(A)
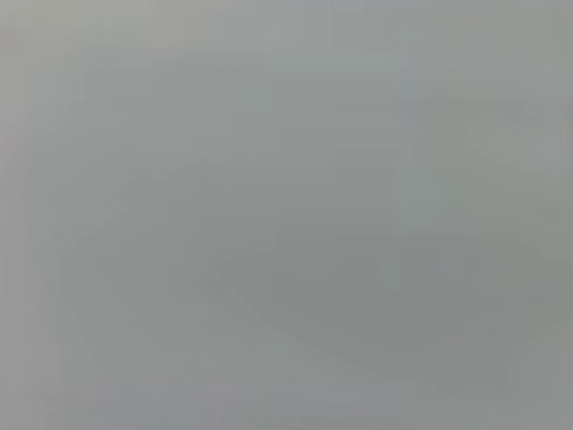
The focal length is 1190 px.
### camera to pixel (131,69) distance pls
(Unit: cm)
55.0

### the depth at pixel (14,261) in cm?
50.7

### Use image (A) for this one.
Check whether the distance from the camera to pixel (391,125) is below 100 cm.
Yes.

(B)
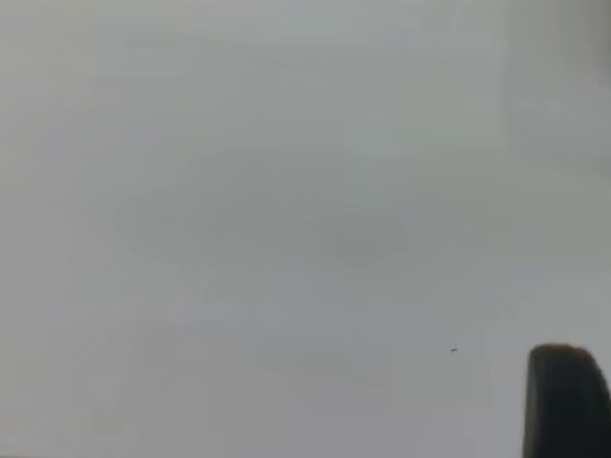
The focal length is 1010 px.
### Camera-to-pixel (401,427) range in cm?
46.7

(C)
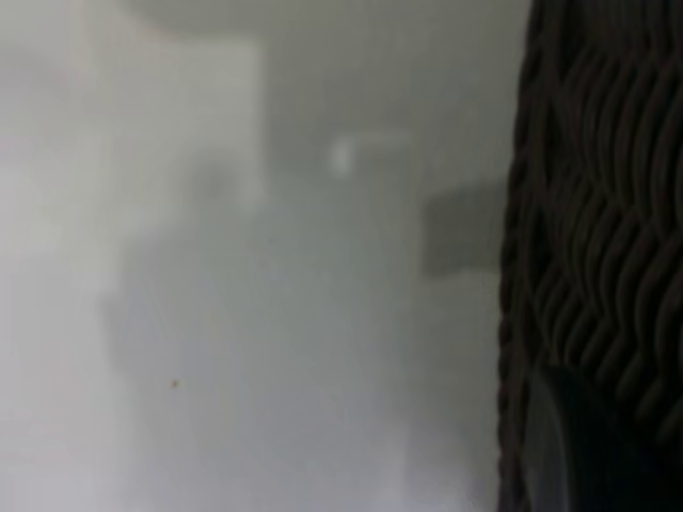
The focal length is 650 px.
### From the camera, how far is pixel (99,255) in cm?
16.8

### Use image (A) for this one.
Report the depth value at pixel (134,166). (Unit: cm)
52.8

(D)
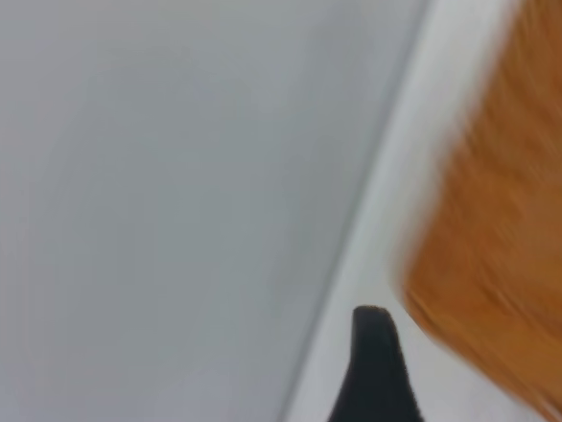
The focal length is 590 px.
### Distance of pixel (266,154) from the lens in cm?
61.5

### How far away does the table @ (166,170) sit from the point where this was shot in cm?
56.0

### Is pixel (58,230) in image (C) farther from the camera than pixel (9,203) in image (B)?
No.

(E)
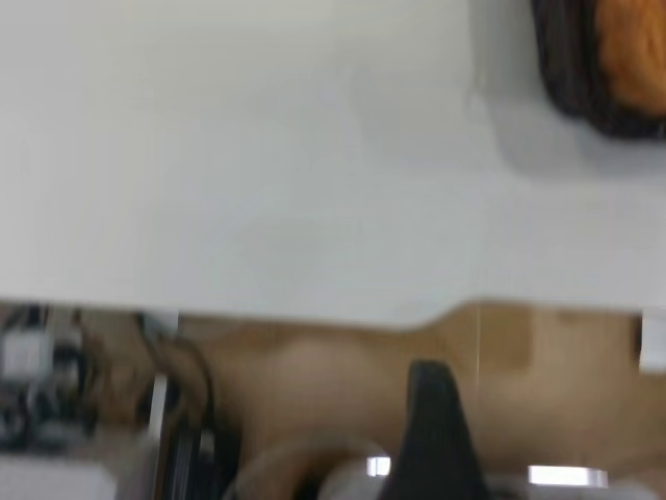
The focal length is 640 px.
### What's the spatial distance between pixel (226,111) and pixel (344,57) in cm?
9.5

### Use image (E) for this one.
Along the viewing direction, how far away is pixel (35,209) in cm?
42.2

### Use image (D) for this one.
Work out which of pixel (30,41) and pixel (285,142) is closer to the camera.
pixel (30,41)

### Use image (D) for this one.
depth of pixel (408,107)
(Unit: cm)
67.0

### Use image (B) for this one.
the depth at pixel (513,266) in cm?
49.9

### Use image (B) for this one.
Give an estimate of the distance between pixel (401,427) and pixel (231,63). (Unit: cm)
21.0

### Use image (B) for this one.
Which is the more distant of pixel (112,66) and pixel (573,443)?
pixel (112,66)

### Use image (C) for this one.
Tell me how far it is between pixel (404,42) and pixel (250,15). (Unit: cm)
3.7

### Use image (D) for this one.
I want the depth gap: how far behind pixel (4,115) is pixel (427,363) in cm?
8.9

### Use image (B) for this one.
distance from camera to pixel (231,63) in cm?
53.7

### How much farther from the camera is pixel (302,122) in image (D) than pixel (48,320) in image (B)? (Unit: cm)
15.1

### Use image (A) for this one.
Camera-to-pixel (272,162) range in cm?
53.0

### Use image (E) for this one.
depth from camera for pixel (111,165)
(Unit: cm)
43.2

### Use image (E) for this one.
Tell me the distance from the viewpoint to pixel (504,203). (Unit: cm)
46.6

